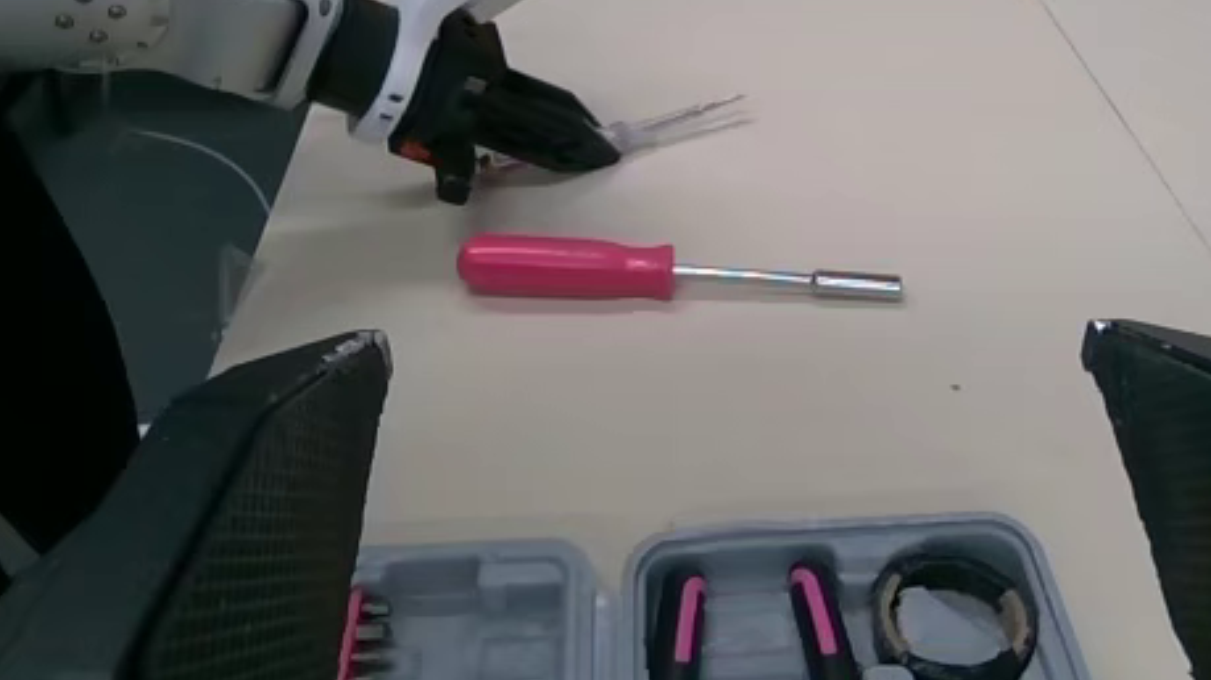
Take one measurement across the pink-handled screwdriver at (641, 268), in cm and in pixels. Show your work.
Actual size ≈ 16.3 cm
Edge pixels: (457, 264), (861, 273)
Size in the image = √((861 − 457)² + (273 − 264)²) = 404 px
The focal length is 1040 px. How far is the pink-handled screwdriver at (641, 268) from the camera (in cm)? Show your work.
Depth = focal length × actual size ÷ size in the image = 1040 × 16.3 ÷ 404 = 42.0 cm
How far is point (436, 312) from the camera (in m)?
0.423
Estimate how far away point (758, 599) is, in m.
0.299
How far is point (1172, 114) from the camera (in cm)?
49.4
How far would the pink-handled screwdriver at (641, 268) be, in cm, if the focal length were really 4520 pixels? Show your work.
Depth = focal length × actual size ÷ size in the image = 4520 × 16.3 ÷ 404 = 182.4 cm
